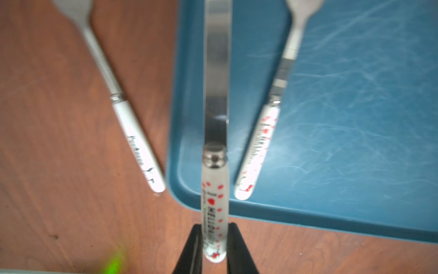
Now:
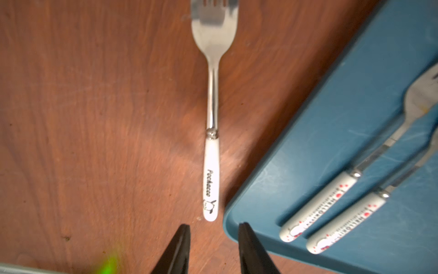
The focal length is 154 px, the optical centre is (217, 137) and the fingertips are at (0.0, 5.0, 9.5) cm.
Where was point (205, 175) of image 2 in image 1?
[129, 143]
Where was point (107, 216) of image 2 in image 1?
[76, 208]
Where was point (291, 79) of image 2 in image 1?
[165, 17]
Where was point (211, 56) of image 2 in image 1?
[79, 19]
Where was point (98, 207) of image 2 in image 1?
[65, 200]
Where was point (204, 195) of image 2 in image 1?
[139, 165]
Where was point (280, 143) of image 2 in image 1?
[184, 90]
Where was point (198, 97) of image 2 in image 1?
[91, 65]
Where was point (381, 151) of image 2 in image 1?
[288, 66]
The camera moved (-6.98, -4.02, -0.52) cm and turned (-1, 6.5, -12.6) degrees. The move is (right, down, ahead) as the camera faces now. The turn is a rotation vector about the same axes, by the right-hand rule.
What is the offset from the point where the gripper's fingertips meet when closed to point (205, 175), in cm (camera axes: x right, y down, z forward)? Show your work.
Same point in image 1: (129, 143)
Lens distortion: small
Without the rotation = (129, 143) rotated by (1, -6.5, 12.6) degrees = (105, 118)
Disparity in x = 105 - 205 = -100 px
Pixels from centre = 105 - 217 = -112 px
Depth = (focal length * move right - pixels from centre * move ahead) / disparity = (154 * (-6.98) - (-112) * (-0.52)) / (-100) = (-1074.92 - 58.24) / (-100) = -1133.16 / (-100) = 11.3 cm
Right of the camera ≈ -0.8 cm
Down from the camera ≈ 2.6 cm
From the fingertips = (right, down, depth) - fingertips = (-0.8, 2.6, 11.3) - (0.0, 5.0, 9.5) = (-0.8, -2.4, 1.8) cm
Is that point where the fingertips would close? no
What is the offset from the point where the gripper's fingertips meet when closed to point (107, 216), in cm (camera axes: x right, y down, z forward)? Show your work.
Same point in image 1: (76, 208)
Lens distortion: small
Without the rotation = (76, 208) rotated by (1, -6.5, 12.6) degrees = (27, 175)
Disparity in x = 27 - 107 = -80 px
Pixels from centre = 27 - 217 = -190 px
Depth = (focal length * move right - pixels from centre * move ahead) / disparity = (154 * (-6.98) - (-190) * (-0.52)) / (-80) = (-1074.92 - 98.8) / (-80) = -1173.72 / (-80) = 14.7 cm
Right of the camera ≈ -10.5 cm
Down from the camera ≈ 7.0 cm
From the fingertips = (right, down, depth) - fingertips = (-10.5, 7.0, 14.7) - (0.0, 5.0, 9.5) = (-10.5, 2.0, 5.2) cm
Is that point where the fingertips would close? no
